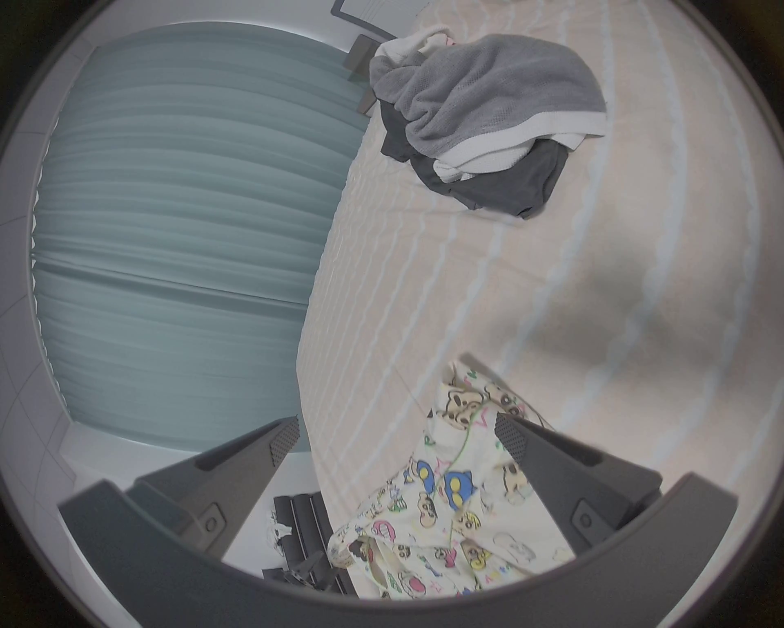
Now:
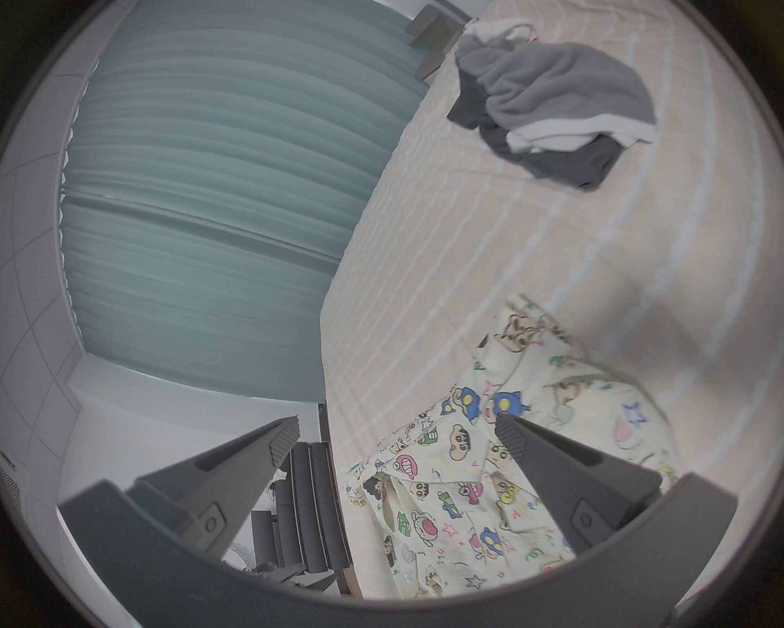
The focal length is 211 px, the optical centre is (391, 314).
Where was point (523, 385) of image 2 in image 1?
[473, 465]
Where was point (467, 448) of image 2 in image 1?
[434, 515]
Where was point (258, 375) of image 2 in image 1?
[246, 431]
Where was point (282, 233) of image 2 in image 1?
[247, 287]
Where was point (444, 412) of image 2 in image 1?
[406, 482]
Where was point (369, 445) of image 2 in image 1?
[353, 505]
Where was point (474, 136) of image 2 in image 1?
[407, 169]
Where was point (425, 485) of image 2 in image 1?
[406, 547]
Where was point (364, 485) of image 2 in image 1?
[349, 547]
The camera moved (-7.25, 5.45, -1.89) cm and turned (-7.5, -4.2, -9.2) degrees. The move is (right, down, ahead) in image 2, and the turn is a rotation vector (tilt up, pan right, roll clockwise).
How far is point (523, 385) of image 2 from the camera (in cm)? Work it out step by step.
Same point in image 1: (473, 465)
Lens distortion: too large to triangulate
Depth ≈ 19.3 cm
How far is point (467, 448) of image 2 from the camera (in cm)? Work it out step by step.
Same point in image 1: (434, 515)
Lens distortion: too large to triangulate
Depth ≈ 25.6 cm
